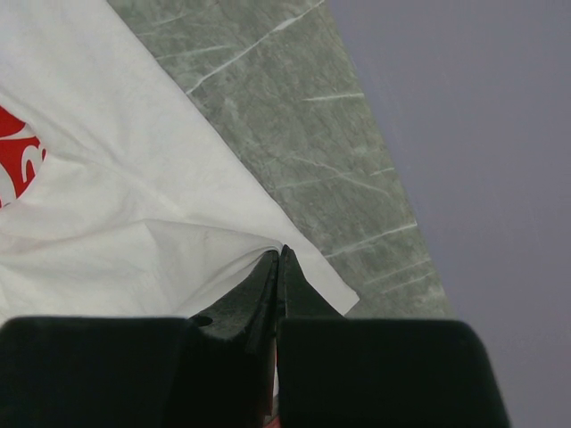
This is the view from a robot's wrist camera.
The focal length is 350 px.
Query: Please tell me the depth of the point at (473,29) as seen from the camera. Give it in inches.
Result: 9 inches.
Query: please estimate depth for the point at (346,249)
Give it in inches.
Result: 14 inches from the camera.
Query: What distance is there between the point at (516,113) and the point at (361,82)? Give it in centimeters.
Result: They're about 15 centimeters apart.
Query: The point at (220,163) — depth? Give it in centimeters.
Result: Close to 29 centimeters.
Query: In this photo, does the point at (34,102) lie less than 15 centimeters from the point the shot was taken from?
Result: no
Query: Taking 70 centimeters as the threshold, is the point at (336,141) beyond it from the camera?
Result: no
